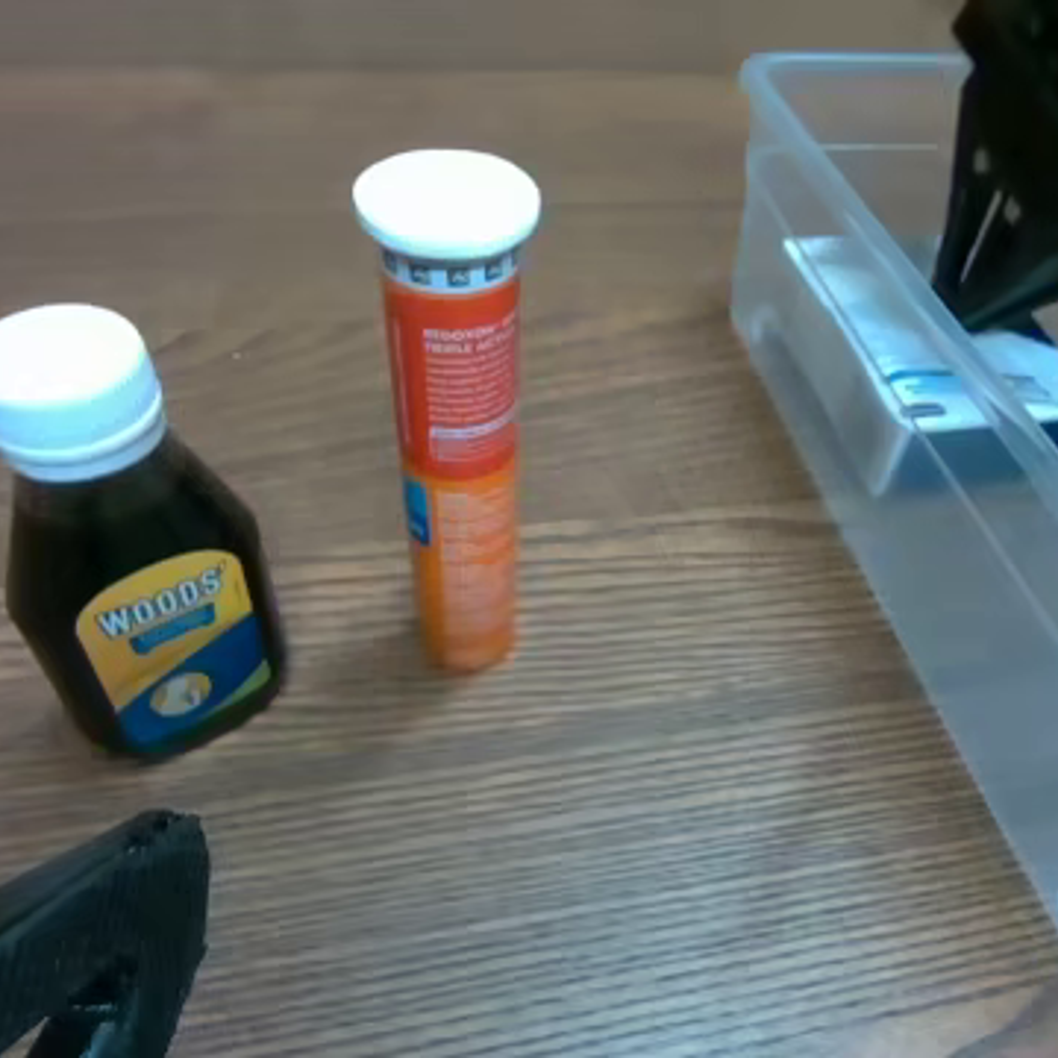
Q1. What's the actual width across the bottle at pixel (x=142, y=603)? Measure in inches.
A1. The bottle at pixel (x=142, y=603): about 1.8in.

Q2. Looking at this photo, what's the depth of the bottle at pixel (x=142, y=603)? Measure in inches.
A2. I'd say 7.8in.

